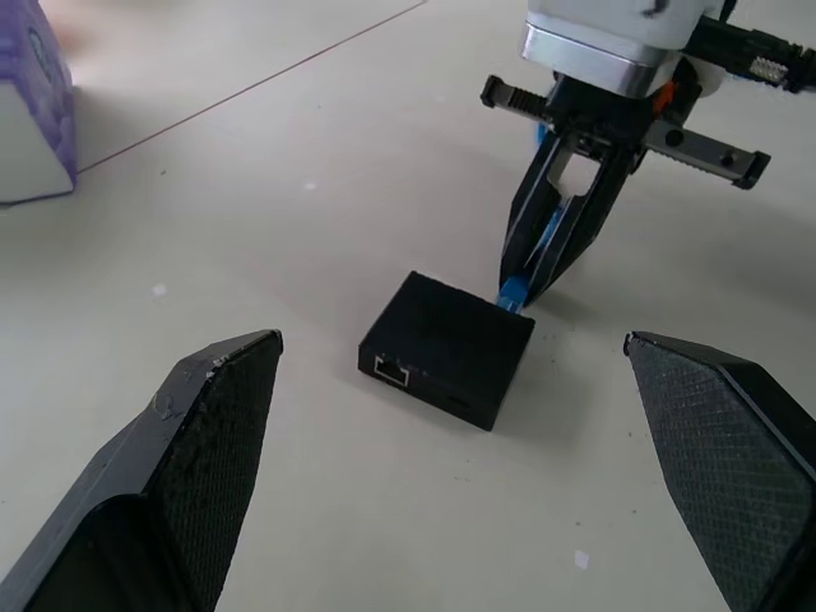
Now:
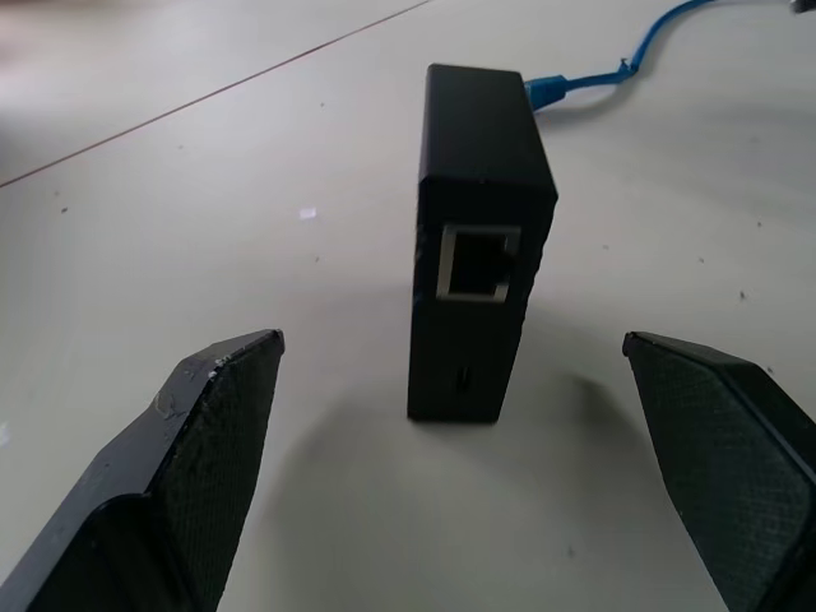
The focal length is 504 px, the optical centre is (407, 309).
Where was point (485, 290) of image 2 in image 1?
moved
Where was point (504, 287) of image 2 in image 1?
moved
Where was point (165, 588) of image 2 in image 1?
on the gripper
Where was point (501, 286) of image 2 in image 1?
moved
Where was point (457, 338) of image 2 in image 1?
moved
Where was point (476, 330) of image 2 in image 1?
moved
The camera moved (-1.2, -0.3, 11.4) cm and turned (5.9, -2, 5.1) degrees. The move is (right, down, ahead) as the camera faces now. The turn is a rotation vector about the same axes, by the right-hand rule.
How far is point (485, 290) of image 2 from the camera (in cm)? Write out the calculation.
In image 1: it moved, so can't triangulate
Depth ≈ 8.4 cm
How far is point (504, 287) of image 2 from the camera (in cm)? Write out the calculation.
In image 1: it moved, so can't triangulate
Depth ≈ 8.3 cm
